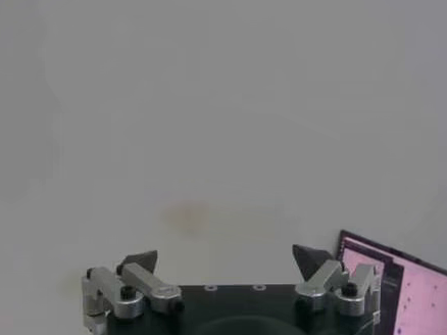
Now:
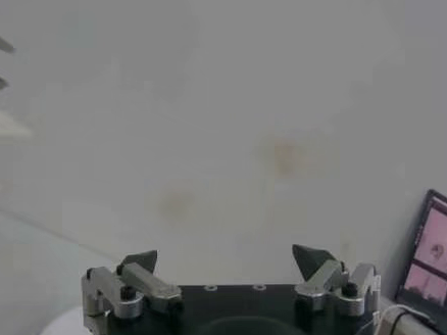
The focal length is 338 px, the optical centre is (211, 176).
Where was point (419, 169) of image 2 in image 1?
[328, 211]
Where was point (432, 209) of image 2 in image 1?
[345, 249]
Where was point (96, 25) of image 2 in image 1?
out of view
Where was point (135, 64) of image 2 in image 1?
[24, 147]
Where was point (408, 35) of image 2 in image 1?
[296, 87]
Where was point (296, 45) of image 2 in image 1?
[186, 110]
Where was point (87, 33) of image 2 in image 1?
out of view
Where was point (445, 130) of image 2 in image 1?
[347, 171]
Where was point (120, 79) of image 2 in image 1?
[10, 162]
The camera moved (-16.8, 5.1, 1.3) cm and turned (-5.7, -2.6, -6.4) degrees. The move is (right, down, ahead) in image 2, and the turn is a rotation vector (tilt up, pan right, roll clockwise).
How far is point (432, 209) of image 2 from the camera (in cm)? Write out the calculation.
Match in image 1: (345, 249)
Lens distortion: small
With the camera's turn undone = (345, 249) rotated by (5.7, 2.6, 6.4) degrees = (353, 231)
Parallax in x = 353 − 432 = -79 px
Pixels from centre = 353 − 211 = 142 px
Depth = (focal length × move right − pixels from centre × move ahead) / parallax = (338 × (-16.8) − 142 × 1.3) / (-79) = (-5678.4 − 184.6) / (-79) = -5863 / (-79) = 74.2 cm
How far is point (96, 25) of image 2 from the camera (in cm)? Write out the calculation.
Match in image 1: out of view, so can't triangulate
Depth ≈ 59.7 cm
